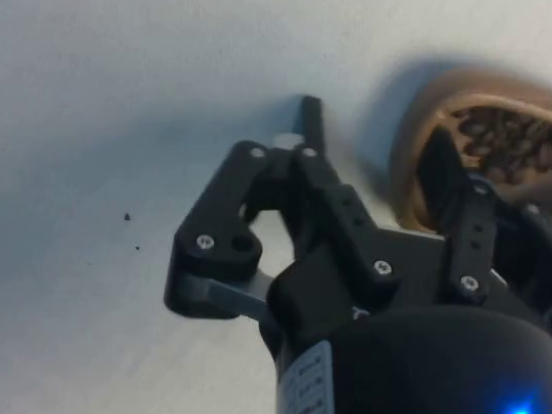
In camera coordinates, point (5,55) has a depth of 23.6 cm.
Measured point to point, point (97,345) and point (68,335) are 1.6 cm apart.
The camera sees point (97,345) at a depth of 33.3 cm.
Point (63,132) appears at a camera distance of 25.6 cm.
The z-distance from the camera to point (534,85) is 25.6 cm.
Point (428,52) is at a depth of 24.6 cm.
